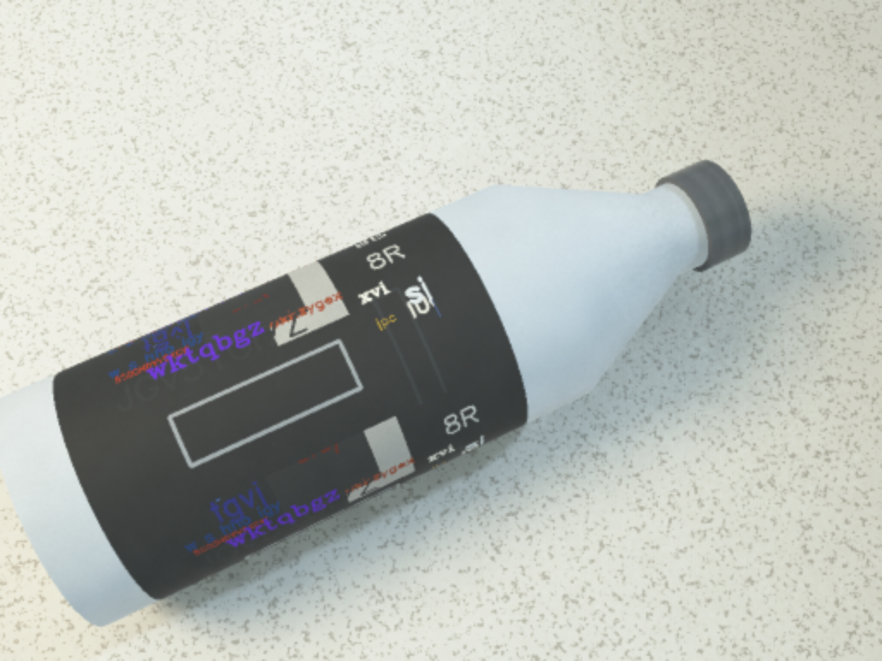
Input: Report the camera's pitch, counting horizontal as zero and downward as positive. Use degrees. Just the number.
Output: 66
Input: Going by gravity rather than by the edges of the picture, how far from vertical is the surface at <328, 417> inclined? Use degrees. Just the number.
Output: 57
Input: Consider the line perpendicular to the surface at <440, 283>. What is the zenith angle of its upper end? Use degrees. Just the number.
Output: 1
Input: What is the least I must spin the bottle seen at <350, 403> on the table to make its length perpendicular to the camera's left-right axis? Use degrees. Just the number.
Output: 66
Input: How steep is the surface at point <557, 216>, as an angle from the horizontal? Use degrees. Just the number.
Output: 28
